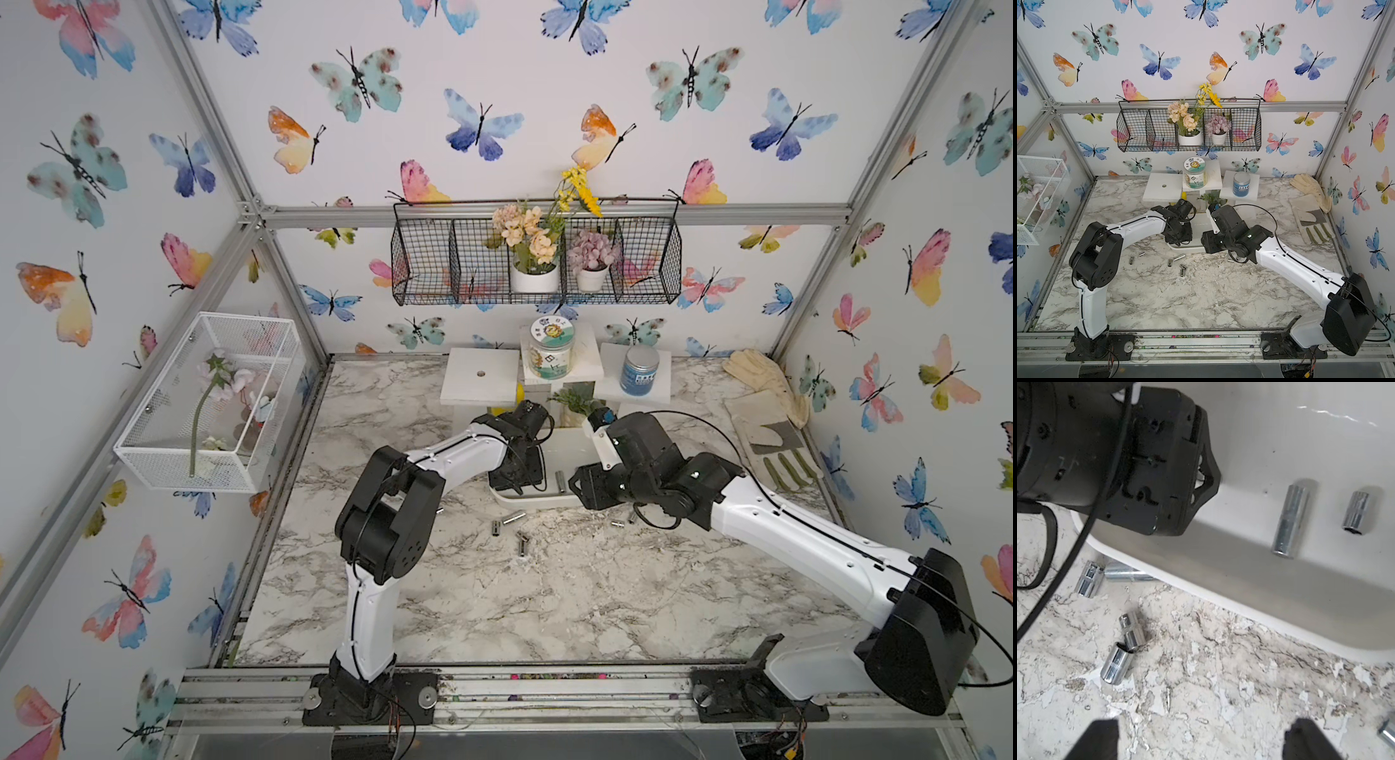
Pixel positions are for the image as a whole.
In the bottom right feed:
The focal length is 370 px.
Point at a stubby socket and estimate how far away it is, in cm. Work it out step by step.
Pixel: (1358, 513)
Edges: (1351, 533), (1362, 489)
Apparent size = √((1362 − 1351)² + (533 − 489)²) = 45 px
Physical size ≈ 2.8 cm
Distance from the camera = focal length × physical size ÷ apparent size = 370 × 2.8 ÷ 45 = 23.0 cm
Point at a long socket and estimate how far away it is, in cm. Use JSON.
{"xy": [1291, 519], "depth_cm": 25.6}
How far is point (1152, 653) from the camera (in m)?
0.284
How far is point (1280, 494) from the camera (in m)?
0.274
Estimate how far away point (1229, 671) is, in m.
0.265
